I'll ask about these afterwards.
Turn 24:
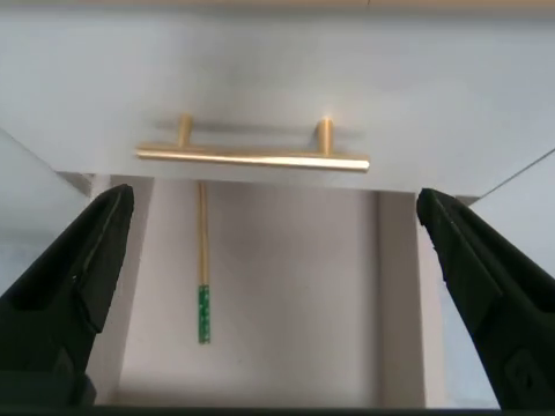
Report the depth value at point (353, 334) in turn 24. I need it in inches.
18.8 inches
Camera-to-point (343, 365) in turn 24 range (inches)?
18.4 inches
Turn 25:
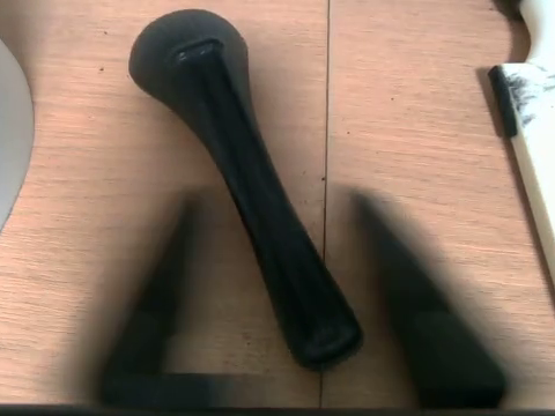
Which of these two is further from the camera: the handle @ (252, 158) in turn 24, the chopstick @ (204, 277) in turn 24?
the chopstick
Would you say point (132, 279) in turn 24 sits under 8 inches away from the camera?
nope
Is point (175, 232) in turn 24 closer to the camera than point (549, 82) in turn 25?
nope
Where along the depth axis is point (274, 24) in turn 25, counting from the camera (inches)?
6.4 inches
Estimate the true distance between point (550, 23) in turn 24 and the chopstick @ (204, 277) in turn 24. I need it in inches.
16.6 inches
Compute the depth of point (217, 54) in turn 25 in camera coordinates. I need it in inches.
5.2 inches
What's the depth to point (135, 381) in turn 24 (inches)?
17.8 inches
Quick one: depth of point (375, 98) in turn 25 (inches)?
6.0 inches
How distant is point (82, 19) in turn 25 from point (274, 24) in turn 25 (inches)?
3.3 inches
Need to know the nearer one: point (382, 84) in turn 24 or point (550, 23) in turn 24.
point (550, 23) in turn 24
